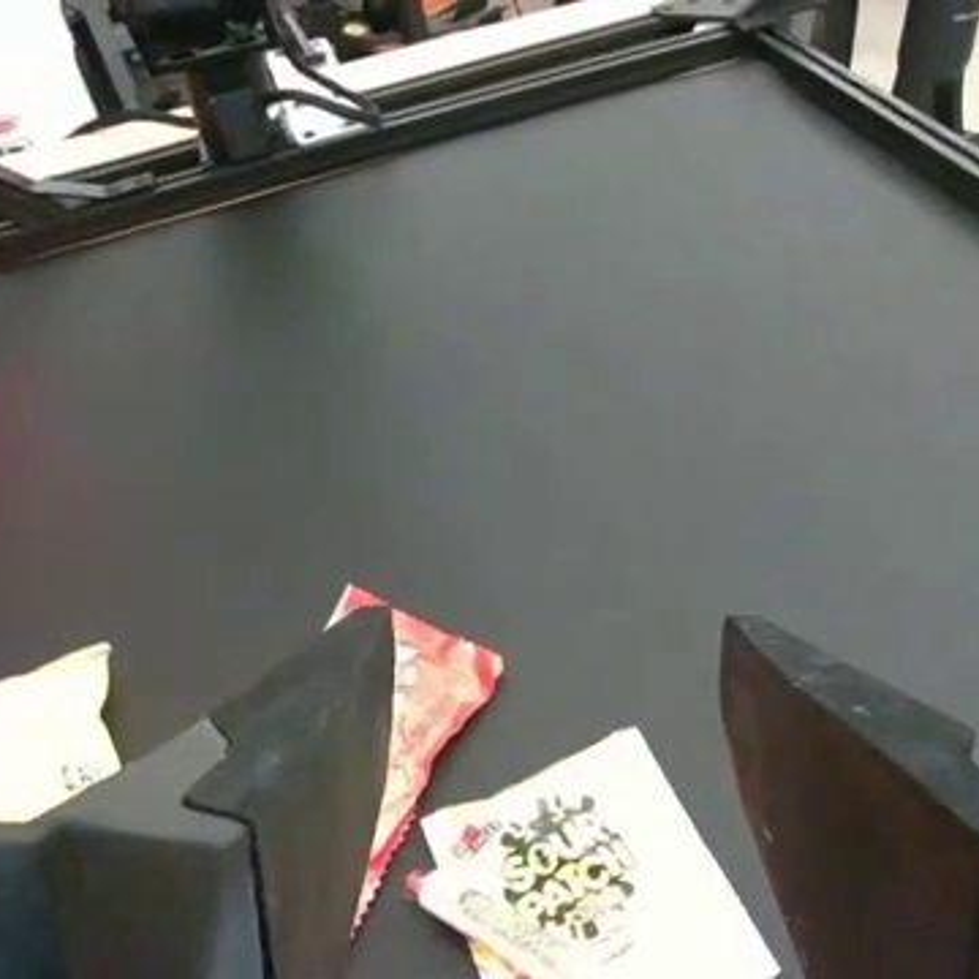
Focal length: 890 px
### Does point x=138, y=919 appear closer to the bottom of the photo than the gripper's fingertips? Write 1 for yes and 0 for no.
1

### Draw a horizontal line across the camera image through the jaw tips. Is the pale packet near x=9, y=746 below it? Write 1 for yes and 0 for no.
1

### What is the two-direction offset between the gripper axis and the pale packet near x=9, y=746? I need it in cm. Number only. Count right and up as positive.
-17.8, -13.4

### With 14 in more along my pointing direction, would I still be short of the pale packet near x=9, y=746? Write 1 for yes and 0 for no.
0

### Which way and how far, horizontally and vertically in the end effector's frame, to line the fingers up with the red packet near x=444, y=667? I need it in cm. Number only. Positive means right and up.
-2.7, -11.2

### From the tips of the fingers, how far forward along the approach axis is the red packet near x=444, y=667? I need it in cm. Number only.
17.5

